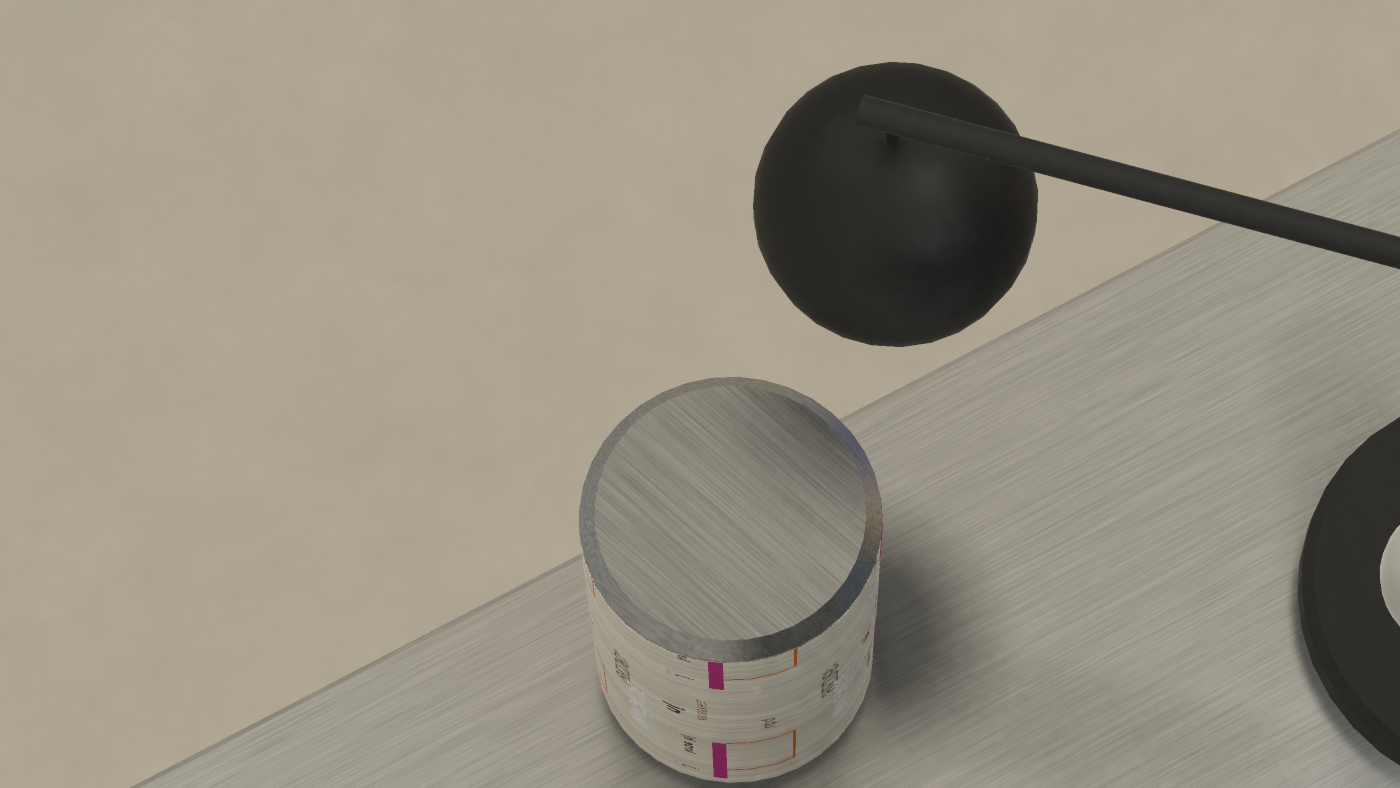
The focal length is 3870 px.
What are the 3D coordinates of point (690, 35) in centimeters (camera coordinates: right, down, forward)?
(-0.5, -17.8, 192.4)

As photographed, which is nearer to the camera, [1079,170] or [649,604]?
[1079,170]

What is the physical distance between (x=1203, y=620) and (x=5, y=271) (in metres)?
0.971

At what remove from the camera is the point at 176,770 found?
1.032 m

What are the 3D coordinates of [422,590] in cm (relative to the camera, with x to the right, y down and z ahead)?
(-13.0, 9.2, 181.6)

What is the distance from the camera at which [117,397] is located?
185.6 cm

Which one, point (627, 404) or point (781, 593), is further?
point (627, 404)

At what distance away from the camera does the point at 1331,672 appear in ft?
3.359

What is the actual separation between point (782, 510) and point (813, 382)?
0.914m

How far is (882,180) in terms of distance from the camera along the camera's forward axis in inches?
34.80

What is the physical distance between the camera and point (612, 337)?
1863 millimetres

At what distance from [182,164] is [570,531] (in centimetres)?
27.3

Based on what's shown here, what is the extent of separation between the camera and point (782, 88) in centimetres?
191.2

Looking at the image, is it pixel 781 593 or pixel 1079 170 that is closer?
pixel 1079 170

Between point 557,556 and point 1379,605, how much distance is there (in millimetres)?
830

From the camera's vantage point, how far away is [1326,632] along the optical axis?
40.40 inches

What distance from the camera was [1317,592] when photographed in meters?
1.030
